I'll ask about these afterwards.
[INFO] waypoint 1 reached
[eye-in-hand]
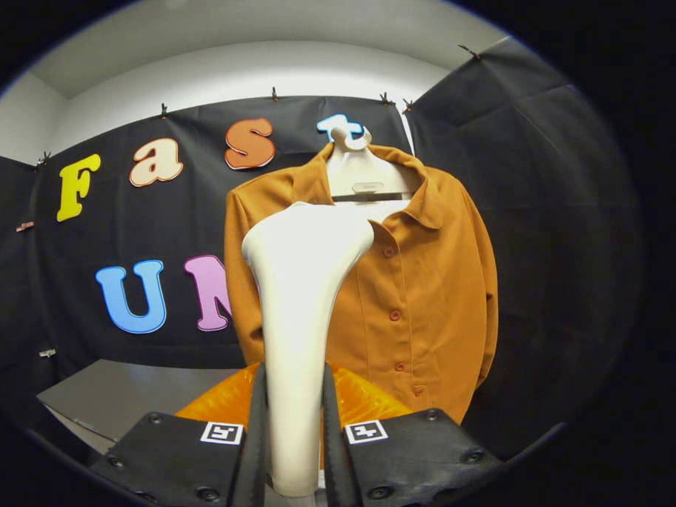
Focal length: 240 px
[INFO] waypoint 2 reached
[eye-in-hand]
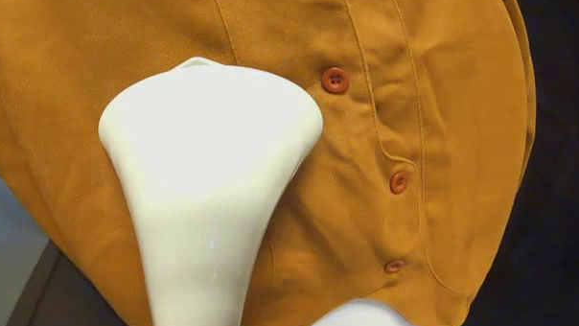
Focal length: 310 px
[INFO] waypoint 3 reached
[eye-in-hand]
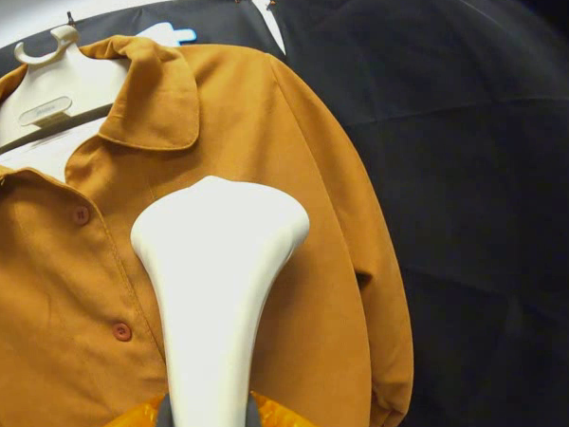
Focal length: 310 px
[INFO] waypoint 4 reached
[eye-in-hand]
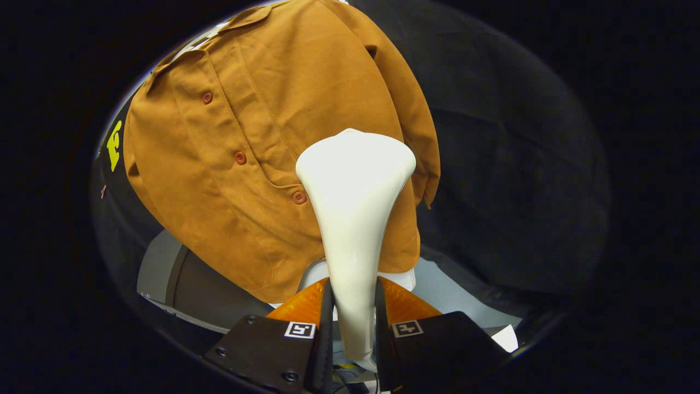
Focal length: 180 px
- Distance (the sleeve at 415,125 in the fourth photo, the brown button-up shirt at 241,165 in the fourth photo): 23.0 cm
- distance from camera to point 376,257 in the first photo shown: 32.4 cm
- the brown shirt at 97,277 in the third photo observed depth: 18.5 cm
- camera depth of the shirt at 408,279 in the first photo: 33.9 cm
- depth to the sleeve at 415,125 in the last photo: 21.3 cm
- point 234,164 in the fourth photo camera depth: 17.2 cm
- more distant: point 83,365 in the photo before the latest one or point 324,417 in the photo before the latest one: point 324,417 in the photo before the latest one
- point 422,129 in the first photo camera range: 113.9 cm
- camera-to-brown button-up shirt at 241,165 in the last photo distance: 17.5 cm
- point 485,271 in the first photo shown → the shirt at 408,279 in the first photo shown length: 17.5 cm
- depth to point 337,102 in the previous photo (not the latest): 92.3 cm
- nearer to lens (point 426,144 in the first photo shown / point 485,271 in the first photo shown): point 485,271 in the first photo shown
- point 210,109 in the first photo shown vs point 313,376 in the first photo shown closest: point 313,376 in the first photo shown
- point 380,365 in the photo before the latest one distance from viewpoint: 26.6 cm
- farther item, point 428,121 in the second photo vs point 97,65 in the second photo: point 428,121 in the second photo
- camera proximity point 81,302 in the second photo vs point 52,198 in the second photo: point 52,198 in the second photo
